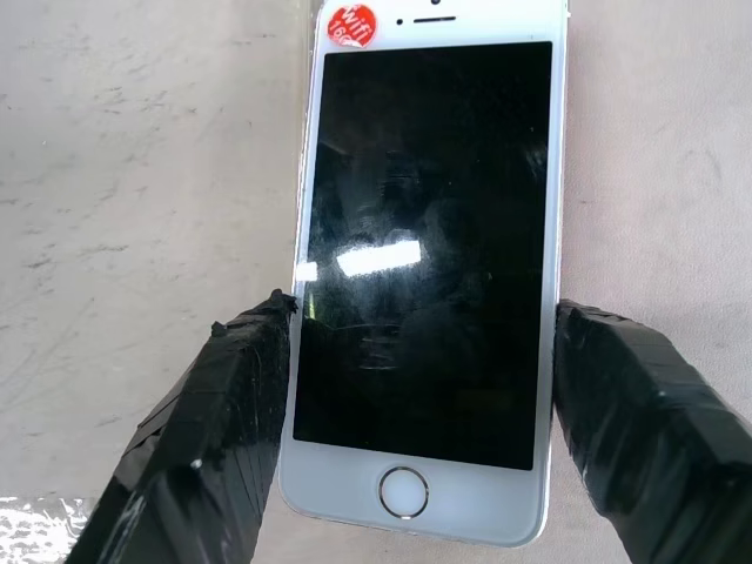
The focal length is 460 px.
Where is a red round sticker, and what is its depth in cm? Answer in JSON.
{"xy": [354, 22], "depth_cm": 10.4}
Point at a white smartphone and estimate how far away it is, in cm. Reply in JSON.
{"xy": [427, 288], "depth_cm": 9.7}
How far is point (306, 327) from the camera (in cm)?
10.3
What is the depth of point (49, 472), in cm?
12.5
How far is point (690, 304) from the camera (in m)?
0.098
